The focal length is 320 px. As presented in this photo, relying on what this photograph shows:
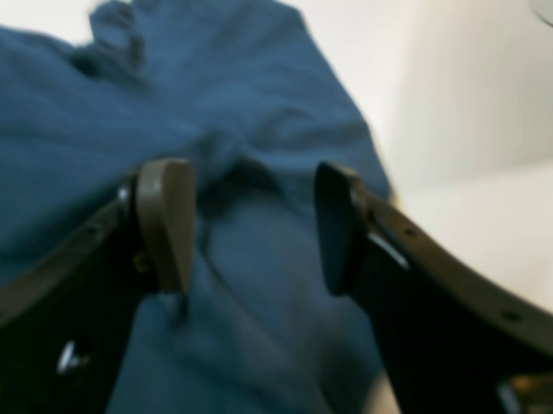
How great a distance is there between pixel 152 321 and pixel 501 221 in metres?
0.242

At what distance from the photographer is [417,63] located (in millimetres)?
259

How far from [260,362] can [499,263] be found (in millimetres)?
172

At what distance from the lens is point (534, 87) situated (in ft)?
0.857

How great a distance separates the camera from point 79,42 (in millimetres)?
238

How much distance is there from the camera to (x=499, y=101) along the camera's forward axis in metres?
0.255

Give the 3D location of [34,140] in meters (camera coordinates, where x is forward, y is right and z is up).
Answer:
(0.217, -0.176, 0.048)

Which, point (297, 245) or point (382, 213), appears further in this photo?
point (297, 245)

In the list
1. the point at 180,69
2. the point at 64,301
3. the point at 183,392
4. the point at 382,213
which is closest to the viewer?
the point at 64,301

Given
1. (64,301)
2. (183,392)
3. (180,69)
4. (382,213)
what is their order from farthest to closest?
(180,69)
(183,392)
(382,213)
(64,301)

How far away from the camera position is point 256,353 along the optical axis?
190mm

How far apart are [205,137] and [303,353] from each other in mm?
160

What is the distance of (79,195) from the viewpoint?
190 millimetres

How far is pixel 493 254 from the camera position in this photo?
223 mm

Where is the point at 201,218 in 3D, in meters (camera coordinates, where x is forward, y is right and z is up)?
(0.213, -0.052, -0.008)

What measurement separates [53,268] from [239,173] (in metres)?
0.165

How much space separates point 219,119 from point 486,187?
198mm

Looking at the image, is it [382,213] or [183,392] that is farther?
[183,392]

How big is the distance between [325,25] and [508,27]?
154 mm

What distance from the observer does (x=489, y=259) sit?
0.726ft

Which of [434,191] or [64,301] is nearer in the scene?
[64,301]

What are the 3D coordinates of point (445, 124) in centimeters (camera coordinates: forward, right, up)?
(24.6, 12.6, 6.2)

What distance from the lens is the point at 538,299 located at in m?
0.218
